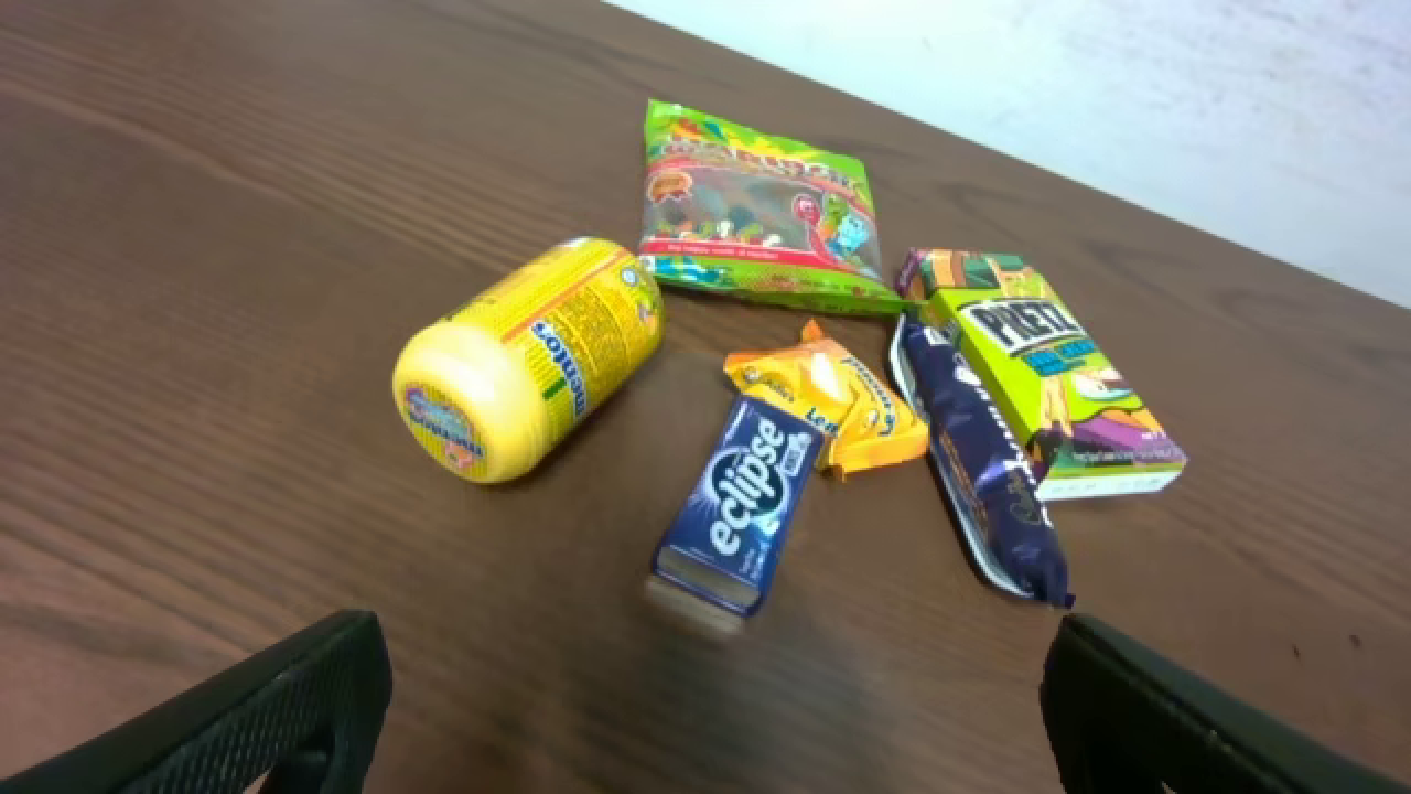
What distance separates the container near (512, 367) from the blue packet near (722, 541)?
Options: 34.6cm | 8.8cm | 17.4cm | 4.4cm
8.8cm

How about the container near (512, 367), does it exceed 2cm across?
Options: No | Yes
Yes

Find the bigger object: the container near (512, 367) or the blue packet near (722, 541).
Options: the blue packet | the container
the container

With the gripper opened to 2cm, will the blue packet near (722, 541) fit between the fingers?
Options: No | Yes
No

